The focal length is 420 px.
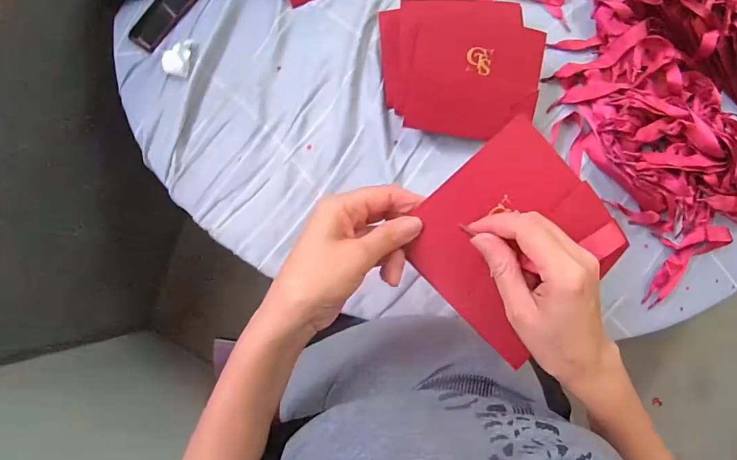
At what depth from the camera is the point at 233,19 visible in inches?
20.50

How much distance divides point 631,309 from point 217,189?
1.717ft

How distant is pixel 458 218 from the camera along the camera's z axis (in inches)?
11.36

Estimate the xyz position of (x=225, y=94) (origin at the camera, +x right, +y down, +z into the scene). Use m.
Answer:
(-0.191, -0.177, 0.510)

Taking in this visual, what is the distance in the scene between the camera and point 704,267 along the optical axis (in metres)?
0.423

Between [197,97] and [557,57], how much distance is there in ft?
1.527

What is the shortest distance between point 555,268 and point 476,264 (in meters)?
0.073

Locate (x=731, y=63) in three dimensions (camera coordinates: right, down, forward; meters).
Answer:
(0.479, -0.256, 0.389)

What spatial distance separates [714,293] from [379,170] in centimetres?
46.8

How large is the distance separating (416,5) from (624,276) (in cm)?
40.3

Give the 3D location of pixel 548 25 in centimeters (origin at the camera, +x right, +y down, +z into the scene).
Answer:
(22.2, -28.0, 47.7)

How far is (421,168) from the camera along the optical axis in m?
0.467

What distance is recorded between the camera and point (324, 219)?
26.8cm

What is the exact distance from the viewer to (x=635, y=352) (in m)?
1.241

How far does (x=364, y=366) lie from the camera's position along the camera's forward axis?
1.145 ft

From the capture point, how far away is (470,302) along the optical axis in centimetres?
28.9

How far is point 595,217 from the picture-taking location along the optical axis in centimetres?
28.6
